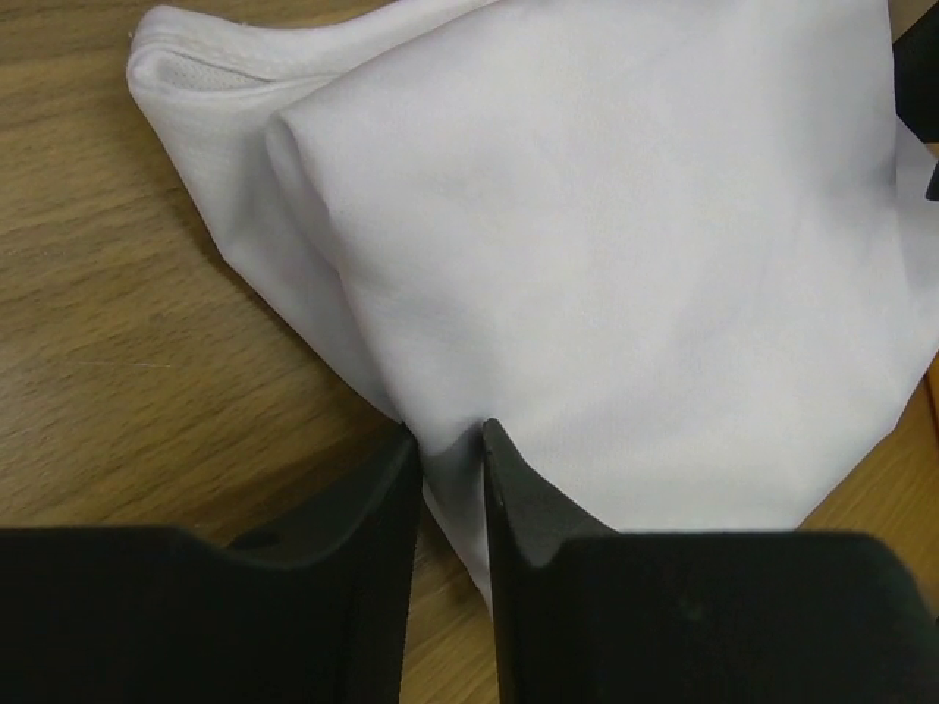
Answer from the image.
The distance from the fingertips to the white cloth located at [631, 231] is 7 cm.
